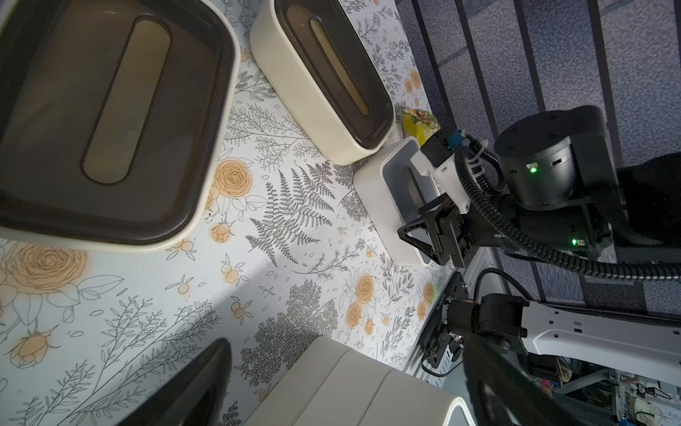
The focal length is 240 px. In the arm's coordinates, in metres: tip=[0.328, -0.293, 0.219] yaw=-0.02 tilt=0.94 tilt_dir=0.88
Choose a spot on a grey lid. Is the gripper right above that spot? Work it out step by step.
Grey lid: at (114, 71)
Spot straight below the gripper: (219, 301)
Gap right in the image ≈ -0.095 m
Gap up in the image ≈ 0.149 m
Image right, in the arm's axes = (cos(yaw), sin(yaw)) = (cos(-0.02), sin(-0.02)) = (1.000, -0.020)
Image up, in the arm's axes = (-sin(yaw), cos(yaw)) = (0.020, 1.000)
Move = gap right · image right + gap up · image up = -0.095 · (1.000, -0.020) + 0.149 · (0.020, 1.000) = (-0.092, 0.151) m
Target = tip + move = (0.328, -0.293) + (-0.092, 0.151) = (0.236, -0.142) m
Distance to move = √((-0.092)² + 0.151²) = 0.177 m
Lined up (within 0.02 m)? 0.177 ≥ 0.02, so no
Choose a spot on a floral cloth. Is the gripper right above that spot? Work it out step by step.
Floral cloth: at (282, 272)
Spot straight below the gripper: (219, 301)
Gap right in the image ≈ 0.067 m
Gap up in the image ≈ 0.025 m
Image right, in the arm's axes = (cos(yaw), sin(yaw)) = (cos(-0.02), sin(-0.02)) = (1.000, -0.020)
Image up, in the arm's axes = (-sin(yaw), cos(yaw)) = (0.020, 1.000)
Move = gap right · image right + gap up · image up = 0.067 · (1.000, -0.020) + 0.025 · (0.020, 1.000) = (0.068, 0.024) m
Target = tip + move = (0.328, -0.293) + (0.068, 0.024) = (0.396, -0.269) m
Distance to move = √(0.068² + 0.024²) = 0.072 m
Lined up (within 0.02 m)? 0.072 ≥ 0.02, so no
